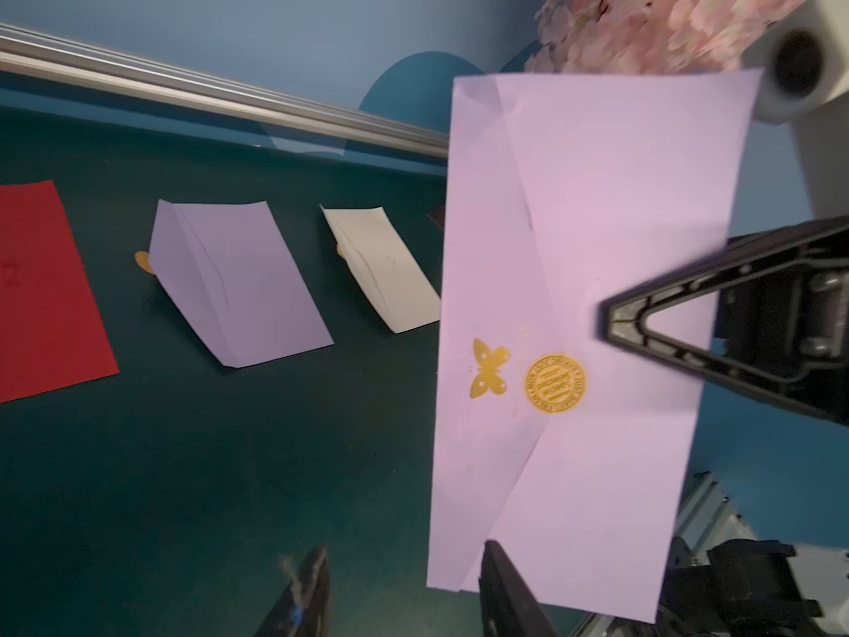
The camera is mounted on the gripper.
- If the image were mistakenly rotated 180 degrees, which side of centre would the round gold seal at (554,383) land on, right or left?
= left
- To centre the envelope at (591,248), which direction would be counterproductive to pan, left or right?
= left
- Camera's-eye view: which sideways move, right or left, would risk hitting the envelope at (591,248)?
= right
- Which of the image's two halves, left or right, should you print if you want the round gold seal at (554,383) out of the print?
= left
